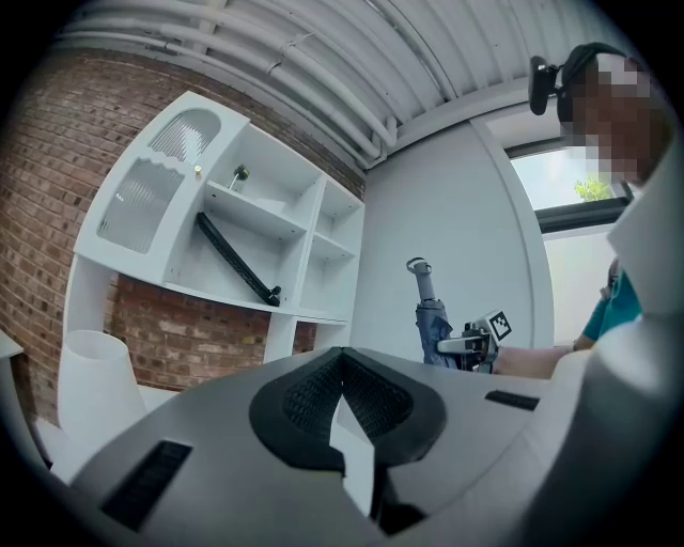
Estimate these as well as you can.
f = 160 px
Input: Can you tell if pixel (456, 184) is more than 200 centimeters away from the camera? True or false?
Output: false
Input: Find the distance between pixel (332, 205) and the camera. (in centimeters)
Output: Close to 90.5 centimeters.
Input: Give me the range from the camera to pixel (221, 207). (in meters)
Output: The depth is 0.495 meters.
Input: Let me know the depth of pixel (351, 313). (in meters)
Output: 0.740 meters or so.
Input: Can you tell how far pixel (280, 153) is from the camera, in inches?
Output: About 23.2 inches.
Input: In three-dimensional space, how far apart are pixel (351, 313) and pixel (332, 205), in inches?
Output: Straight line: 24.3 inches.
